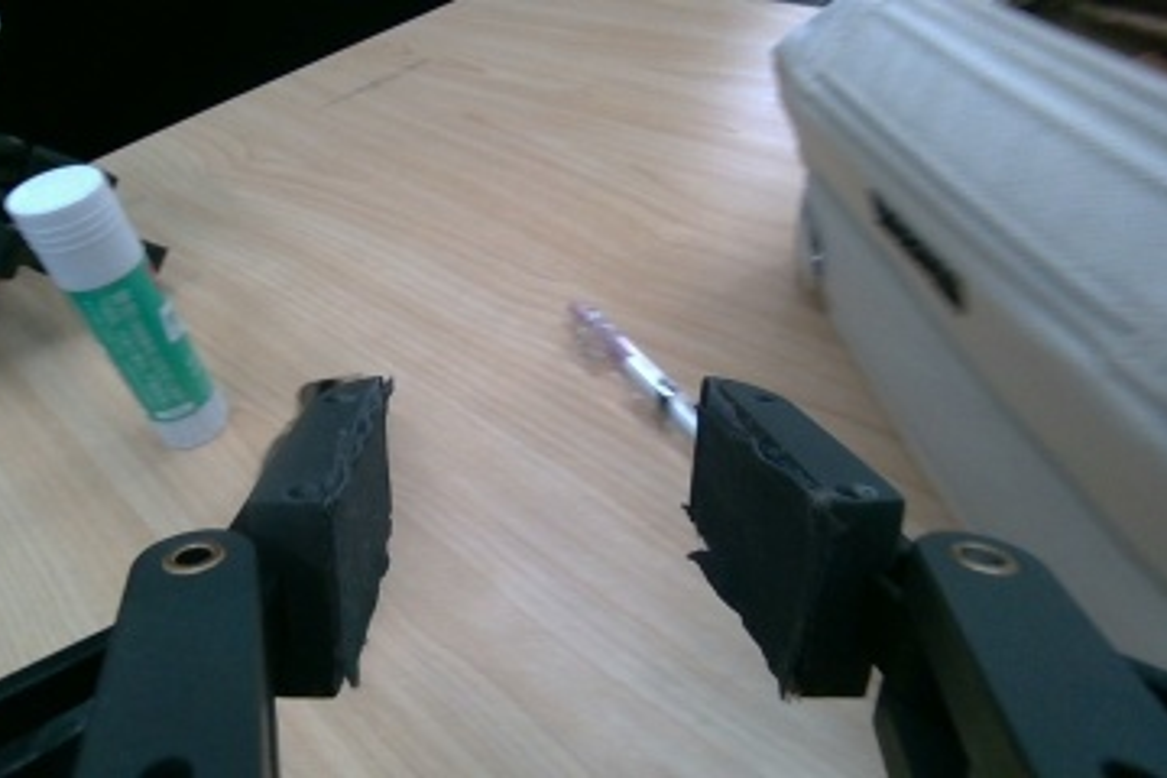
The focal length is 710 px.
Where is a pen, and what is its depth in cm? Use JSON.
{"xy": [604, 335], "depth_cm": 25.1}
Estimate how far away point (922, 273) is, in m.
0.163
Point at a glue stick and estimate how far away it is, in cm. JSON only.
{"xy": [63, 205], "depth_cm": 18.2}
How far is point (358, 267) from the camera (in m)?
0.314
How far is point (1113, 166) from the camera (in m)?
0.116
